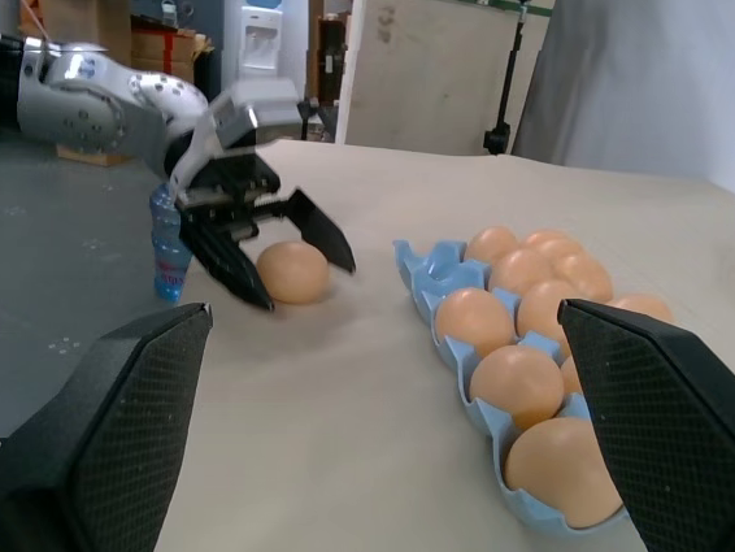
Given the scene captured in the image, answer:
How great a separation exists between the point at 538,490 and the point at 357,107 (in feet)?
3.927

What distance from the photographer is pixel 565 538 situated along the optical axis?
0.684 feet

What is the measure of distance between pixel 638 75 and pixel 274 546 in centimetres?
116.3

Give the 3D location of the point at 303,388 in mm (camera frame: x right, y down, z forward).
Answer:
(-34, 59, 268)

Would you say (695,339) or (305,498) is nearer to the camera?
(695,339)

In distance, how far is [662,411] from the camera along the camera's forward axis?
0.071m

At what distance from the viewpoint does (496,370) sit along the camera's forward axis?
0.788 feet

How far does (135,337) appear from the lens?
0.076 meters

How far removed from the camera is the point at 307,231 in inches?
15.09

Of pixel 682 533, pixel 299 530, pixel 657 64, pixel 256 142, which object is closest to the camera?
pixel 682 533

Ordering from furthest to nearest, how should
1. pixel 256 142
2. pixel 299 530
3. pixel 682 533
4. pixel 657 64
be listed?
1. pixel 657 64
2. pixel 256 142
3. pixel 299 530
4. pixel 682 533

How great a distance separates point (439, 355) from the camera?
12.33 inches

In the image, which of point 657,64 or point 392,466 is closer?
point 392,466

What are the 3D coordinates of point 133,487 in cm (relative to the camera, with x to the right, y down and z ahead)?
(-3.1, 2.8, 6.7)

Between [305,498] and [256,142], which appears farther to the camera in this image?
[256,142]

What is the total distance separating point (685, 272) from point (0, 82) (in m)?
0.575

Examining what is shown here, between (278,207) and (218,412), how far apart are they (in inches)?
6.97

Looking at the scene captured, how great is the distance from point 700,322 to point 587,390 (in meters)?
0.378

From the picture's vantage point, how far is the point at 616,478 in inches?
3.33

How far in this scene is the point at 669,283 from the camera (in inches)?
18.18

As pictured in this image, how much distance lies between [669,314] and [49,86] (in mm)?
414

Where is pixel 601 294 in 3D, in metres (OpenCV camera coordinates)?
(0.152, 0.012, 0.333)

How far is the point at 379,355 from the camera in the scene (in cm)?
30.5
